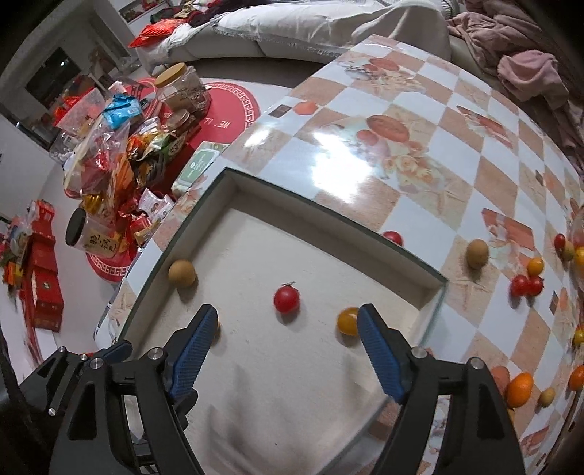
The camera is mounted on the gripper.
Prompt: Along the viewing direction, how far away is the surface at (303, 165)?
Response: approximately 21.5 cm

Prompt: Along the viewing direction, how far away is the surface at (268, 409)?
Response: approximately 14.9 cm

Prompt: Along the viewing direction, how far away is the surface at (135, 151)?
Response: approximately 44.1 cm

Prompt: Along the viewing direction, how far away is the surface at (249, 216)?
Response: approximately 20.8 cm

